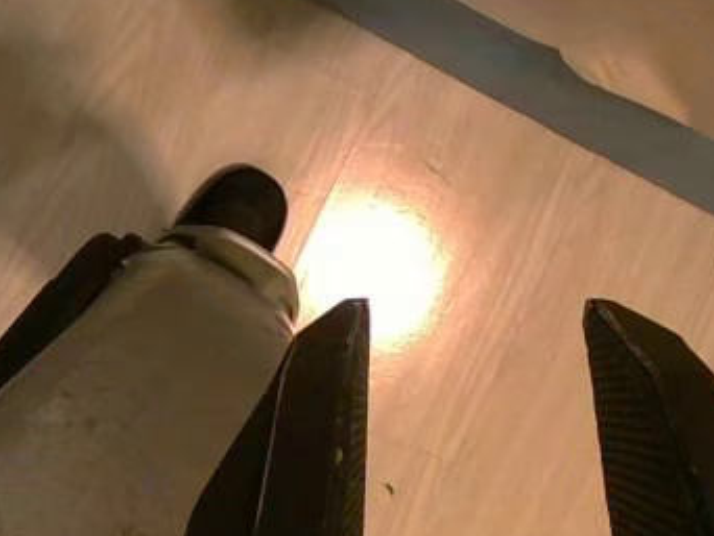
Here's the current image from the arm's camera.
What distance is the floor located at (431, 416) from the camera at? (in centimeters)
67cm
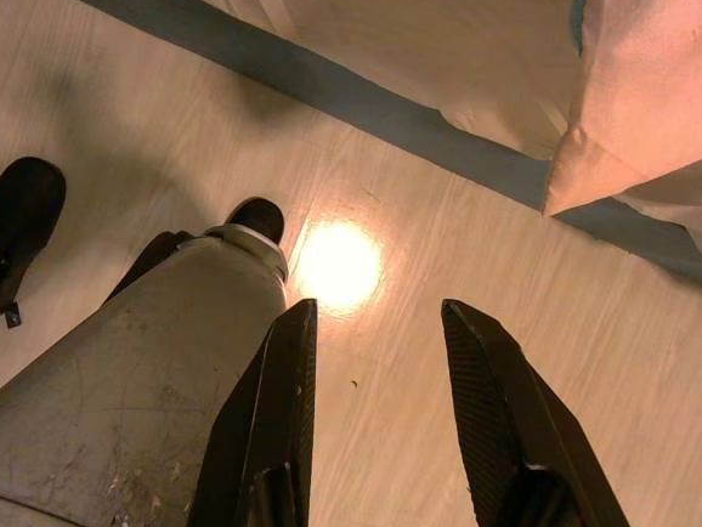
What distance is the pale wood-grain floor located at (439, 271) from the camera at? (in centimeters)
67cm
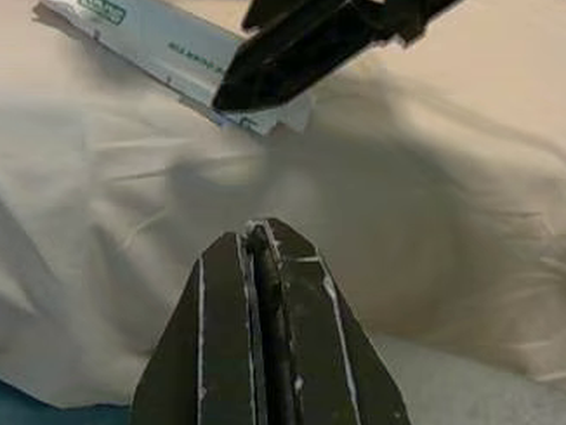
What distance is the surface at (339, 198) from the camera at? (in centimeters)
38cm
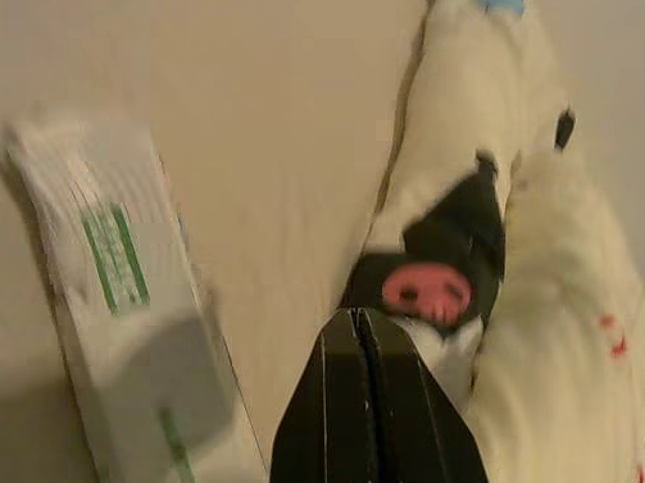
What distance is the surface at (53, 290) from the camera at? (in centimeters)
14cm
